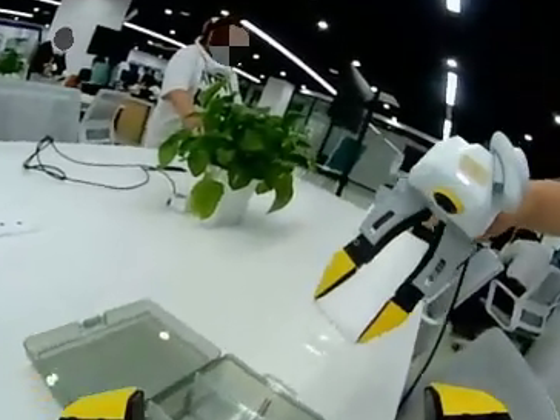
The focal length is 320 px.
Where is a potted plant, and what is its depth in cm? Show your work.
Location: (245, 154)
Endpoints: (193, 213), (272, 115)
Size in the image = sqrt((272 - 193)^2 + (213 - 115)^2) = 126 px
Real size ≈ 26.9 cm
Distance = focal length * real size / size in the image = 320 * 26.9 / 126 = 68.3 cm
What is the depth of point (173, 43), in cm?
477.3
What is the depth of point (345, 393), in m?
0.366
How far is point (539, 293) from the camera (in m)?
1.712
